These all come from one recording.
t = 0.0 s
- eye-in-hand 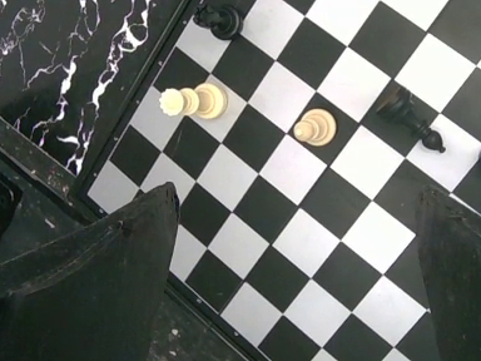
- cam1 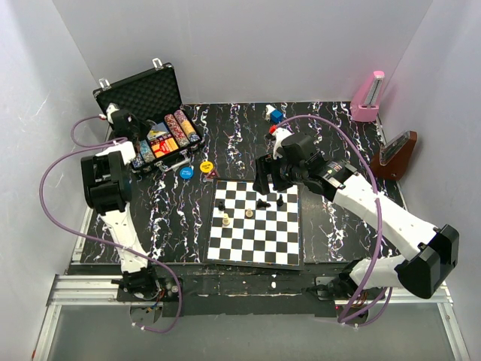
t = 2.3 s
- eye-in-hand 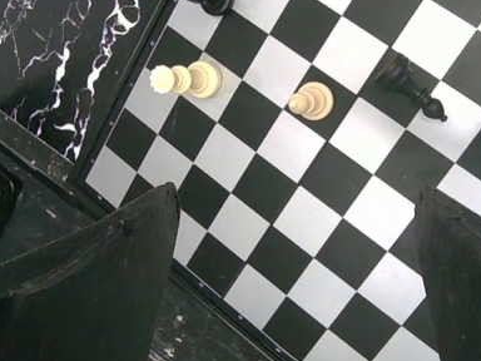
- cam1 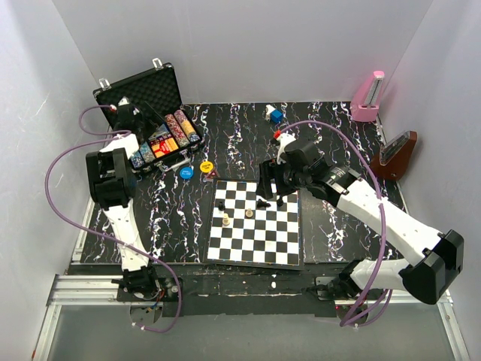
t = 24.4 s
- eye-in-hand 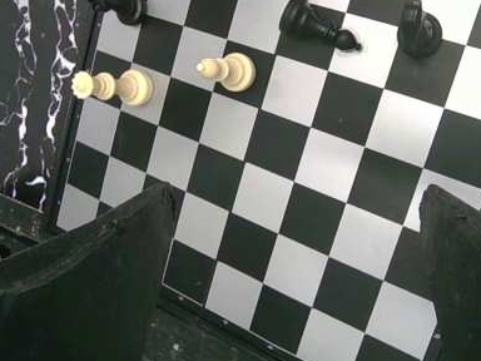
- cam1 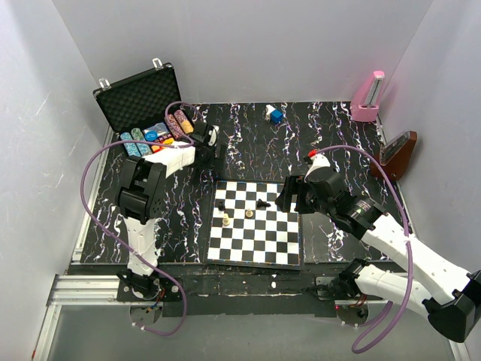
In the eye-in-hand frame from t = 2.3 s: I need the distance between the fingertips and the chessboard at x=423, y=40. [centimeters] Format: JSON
{"estimate_cm": 17.9}

